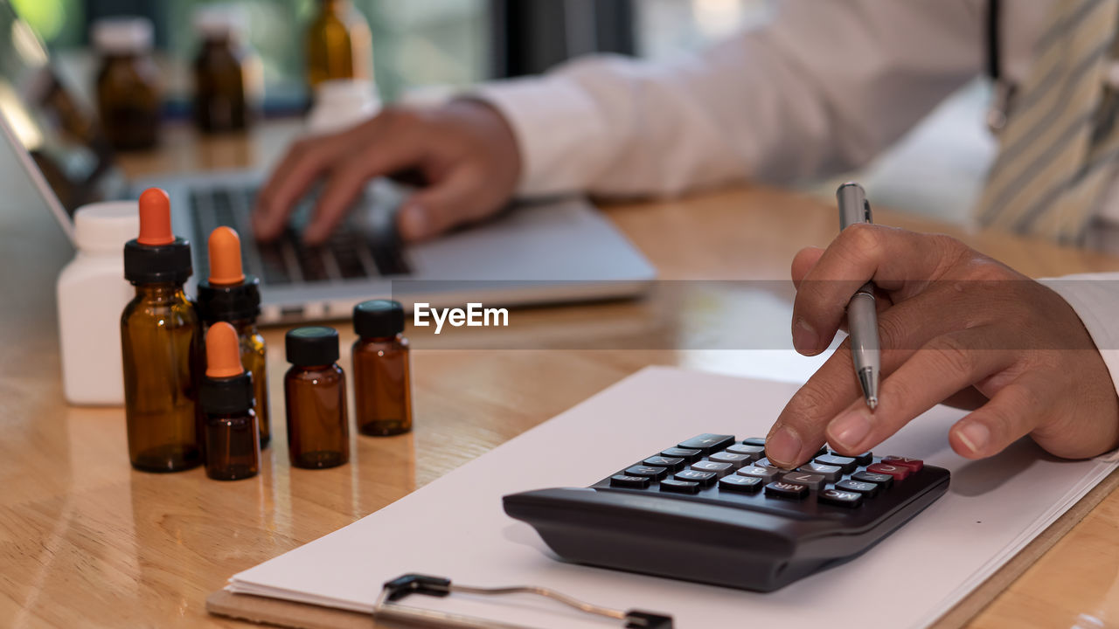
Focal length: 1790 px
Give the depth of the amber glass bottle at (159,345) relative to the camera. Answer: About 26.6 inches from the camera.
Find the depth of pixel (580,276). Answer: Maybe 35.3 inches.
Could you check which is nearer to the camera, the white plastic bottle at (95,302) or the shirt cuff at (550,131)? Answer: Going with the white plastic bottle.
